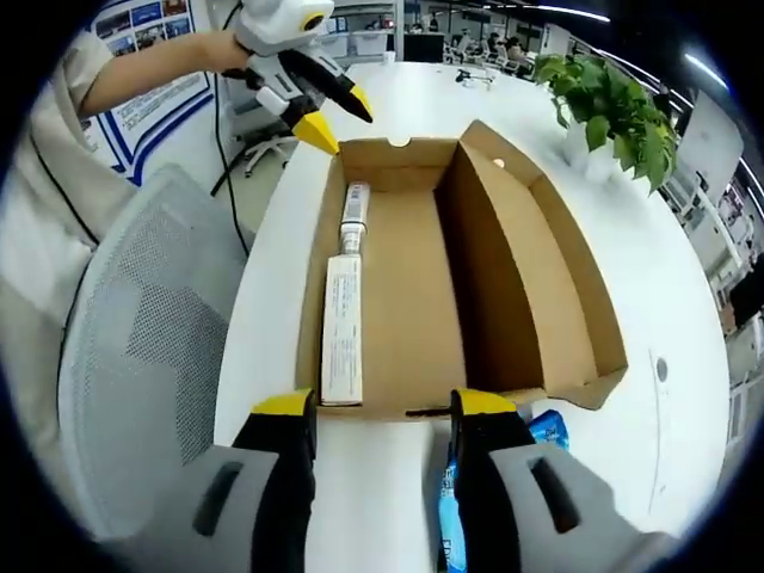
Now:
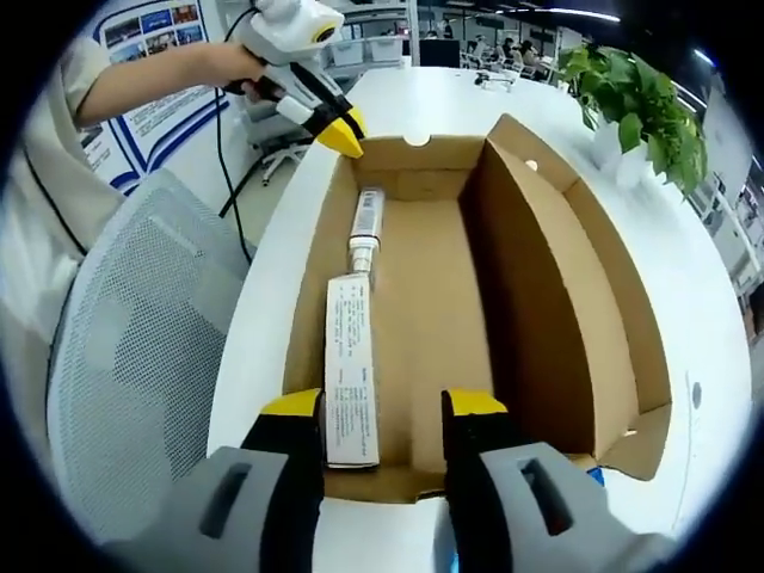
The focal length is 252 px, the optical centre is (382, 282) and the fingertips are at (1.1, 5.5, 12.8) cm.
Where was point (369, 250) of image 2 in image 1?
[357, 234]
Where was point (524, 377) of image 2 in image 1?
[488, 338]
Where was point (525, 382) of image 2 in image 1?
[489, 342]
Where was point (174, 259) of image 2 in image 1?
[183, 246]
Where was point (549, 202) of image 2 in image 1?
[512, 196]
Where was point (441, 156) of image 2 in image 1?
[419, 156]
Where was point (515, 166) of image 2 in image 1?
[481, 166]
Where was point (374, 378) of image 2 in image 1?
[362, 334]
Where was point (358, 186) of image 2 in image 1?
[346, 181]
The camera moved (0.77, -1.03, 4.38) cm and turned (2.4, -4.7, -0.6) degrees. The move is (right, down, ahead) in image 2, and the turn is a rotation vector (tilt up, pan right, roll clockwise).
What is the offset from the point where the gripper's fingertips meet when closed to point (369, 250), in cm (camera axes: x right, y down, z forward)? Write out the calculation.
In image 1: (357, 234)
Lens distortion: small
Without the rotation = (357, 234) rotated by (-2.4, 4.7, 0.6) degrees = (378, 245)
Disparity in x = 378 - 369 = 9 px, too small to triangulate
Depth ~ 22.8 cm
Right of the camera = (x - centre x) * depth / focal length = (369 - 382) * 22.8 / 252 = -1.2 cm
Down from the camera = (y - centre y) * depth / focal length = (250 - 282) * 22.8 / 252 = -2.9 cm
Offset = (right, down, depth) - fingertips = (-1.2, -2.9, 22.8) - (1.1, 5.5, 12.8) = (-2.3, -8.4, 10.0) cm
Would the fingertips close on that exact spot? no
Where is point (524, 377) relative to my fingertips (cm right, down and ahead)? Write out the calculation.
In image 1: (488, 338)
Lens distortion: too large to triangulate
Depth ~ 15.1 cm
Right of the camera ~ 10.2 cm
Down from the camera ~ 6.9 cm
Offset = (right, down, depth) - fingertips = (10.2, 6.9, 15.1) - (1.1, 5.5, 12.8) = (9.1, 1.4, 2.3) cm
Would the fingertips close on that exact spot? no
